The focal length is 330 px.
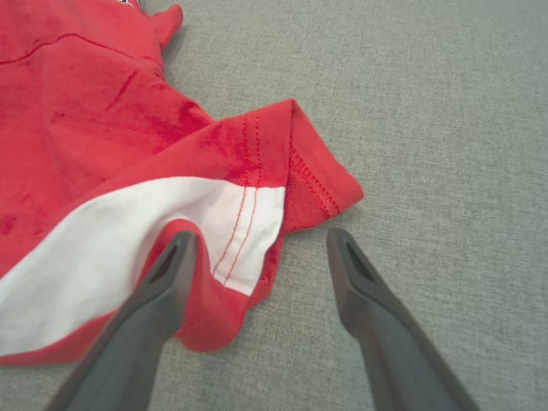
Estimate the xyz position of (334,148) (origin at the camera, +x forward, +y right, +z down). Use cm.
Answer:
(17.6, 3.1, -3.0)

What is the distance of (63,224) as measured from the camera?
0.10 m

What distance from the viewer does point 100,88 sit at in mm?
141

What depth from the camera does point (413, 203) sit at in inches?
6.28

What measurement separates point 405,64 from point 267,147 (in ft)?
0.45

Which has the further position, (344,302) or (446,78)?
(446,78)

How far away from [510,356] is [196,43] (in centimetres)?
24.3

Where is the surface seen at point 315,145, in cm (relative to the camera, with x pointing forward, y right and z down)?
(13.5, 1.6, -2.4)

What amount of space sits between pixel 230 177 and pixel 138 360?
3.02 inches

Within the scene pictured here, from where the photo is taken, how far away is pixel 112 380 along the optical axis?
0.06 m

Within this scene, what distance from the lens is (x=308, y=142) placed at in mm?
134

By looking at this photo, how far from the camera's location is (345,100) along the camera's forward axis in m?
0.20

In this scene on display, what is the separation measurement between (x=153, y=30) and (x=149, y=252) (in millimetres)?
134

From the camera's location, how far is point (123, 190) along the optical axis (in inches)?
4.25

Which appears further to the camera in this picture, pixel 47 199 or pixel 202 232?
pixel 47 199

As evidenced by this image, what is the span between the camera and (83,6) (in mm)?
164

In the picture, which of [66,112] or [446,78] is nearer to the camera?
[66,112]
